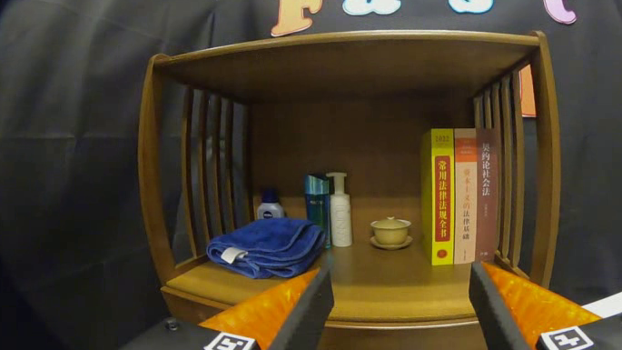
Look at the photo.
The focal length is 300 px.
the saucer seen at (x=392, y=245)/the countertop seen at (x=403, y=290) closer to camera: The countertop.
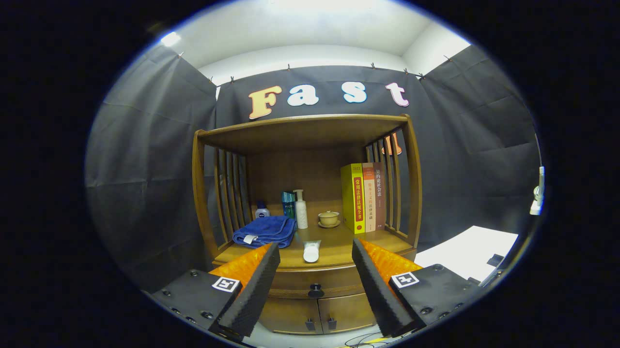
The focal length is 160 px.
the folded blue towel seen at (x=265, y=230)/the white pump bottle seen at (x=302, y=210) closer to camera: The folded blue towel.
